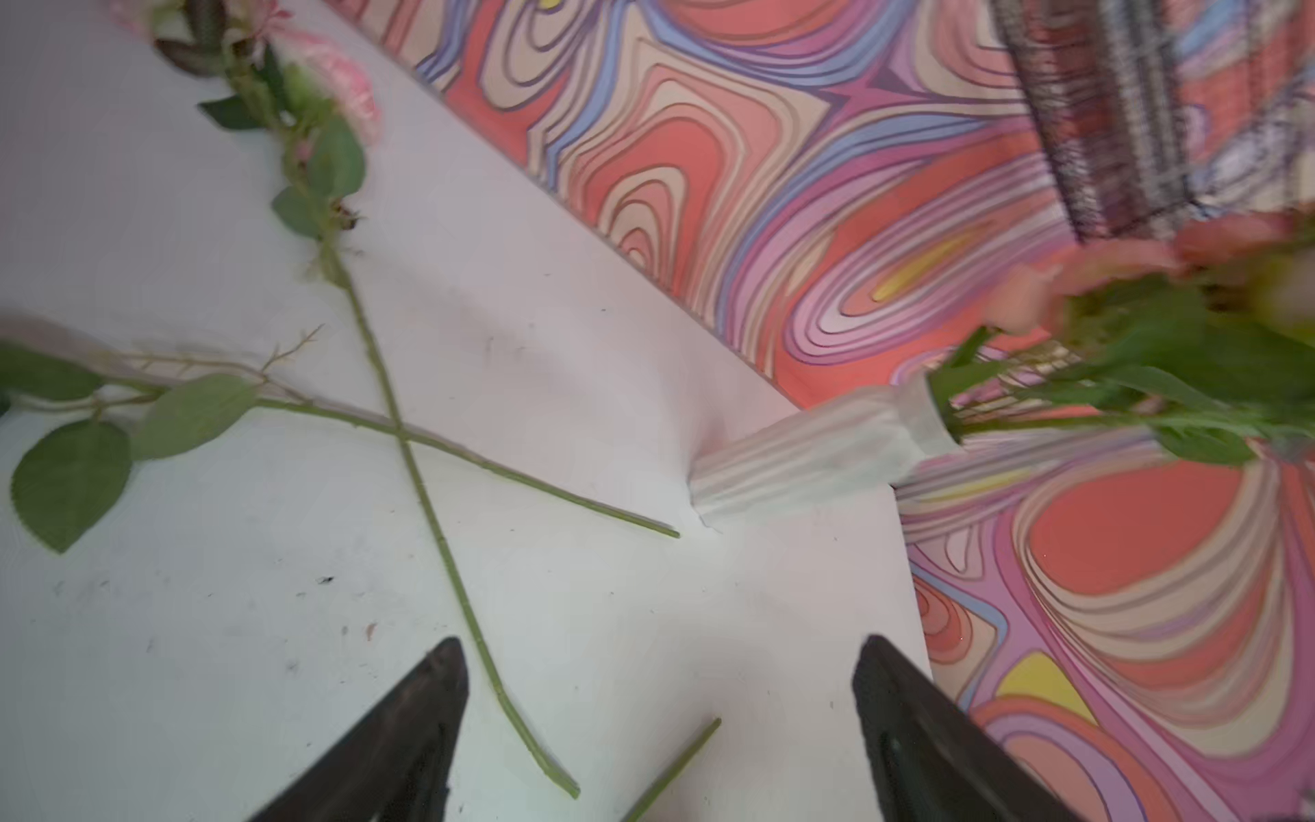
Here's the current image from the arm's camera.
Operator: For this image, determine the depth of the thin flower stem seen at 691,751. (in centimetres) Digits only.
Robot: 36.9
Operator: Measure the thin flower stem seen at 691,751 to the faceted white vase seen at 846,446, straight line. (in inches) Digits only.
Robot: 10.3
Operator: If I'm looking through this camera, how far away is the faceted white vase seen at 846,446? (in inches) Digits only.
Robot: 14.6
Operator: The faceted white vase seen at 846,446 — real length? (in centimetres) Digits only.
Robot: 23.2
